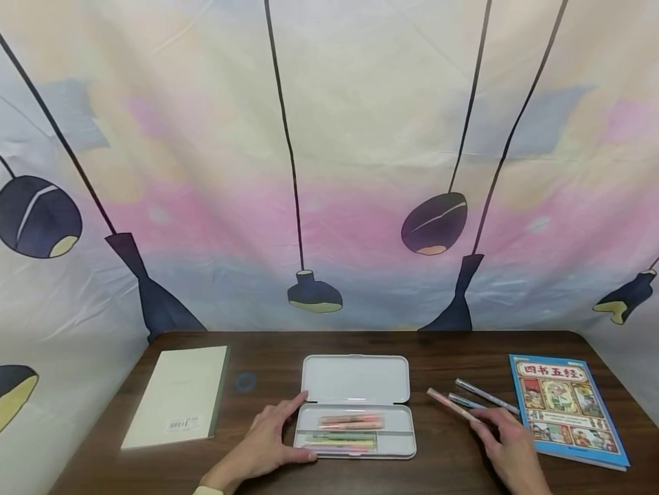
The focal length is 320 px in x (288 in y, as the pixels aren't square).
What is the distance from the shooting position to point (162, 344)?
740 mm

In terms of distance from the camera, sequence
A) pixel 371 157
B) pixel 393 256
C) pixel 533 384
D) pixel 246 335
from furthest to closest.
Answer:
pixel 246 335 → pixel 533 384 → pixel 393 256 → pixel 371 157

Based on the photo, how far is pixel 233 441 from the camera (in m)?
0.548

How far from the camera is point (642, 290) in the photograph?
0.554 m

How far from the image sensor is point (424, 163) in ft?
1.364

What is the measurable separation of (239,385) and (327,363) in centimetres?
18.5

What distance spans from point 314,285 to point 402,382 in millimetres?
258

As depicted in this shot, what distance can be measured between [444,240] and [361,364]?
0.994 ft

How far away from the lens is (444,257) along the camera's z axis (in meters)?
0.540

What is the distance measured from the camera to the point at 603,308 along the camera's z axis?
609 mm

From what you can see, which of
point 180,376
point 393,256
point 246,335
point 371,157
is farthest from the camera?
point 246,335

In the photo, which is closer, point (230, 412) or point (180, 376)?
point (230, 412)

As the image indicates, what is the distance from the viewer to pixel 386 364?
0.609m

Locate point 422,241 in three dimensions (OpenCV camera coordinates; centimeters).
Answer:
(15.3, -1.0, 51.7)

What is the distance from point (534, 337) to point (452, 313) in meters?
0.233

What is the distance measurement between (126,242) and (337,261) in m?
0.369

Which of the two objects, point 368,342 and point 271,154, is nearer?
point 271,154

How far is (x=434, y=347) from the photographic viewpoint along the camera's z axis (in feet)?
2.317

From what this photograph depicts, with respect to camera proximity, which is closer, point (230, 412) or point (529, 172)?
point (529, 172)

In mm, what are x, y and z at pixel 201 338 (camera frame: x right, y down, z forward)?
(-292, 233, 767)

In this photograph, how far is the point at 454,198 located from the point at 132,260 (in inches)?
22.60

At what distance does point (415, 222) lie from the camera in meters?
0.486

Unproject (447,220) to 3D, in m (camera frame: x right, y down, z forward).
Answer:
(0.184, -0.047, 0.490)
